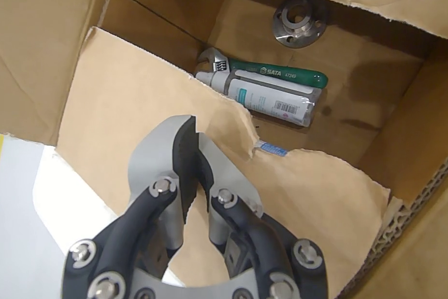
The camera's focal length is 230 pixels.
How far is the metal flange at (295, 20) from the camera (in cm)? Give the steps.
Physical span ≈ 5.7 cm
Endpoints: (274, 13), (324, 31)
Span in the image = sqrt((324 - 274)^2 + (31 - 13)^2) = 53 px
Depth = focal length * physical span / span in the image = 230 * 5.7 / 53 = 24.7 cm
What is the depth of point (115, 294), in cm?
5.8
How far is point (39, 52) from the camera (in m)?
0.180
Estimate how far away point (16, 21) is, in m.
0.168
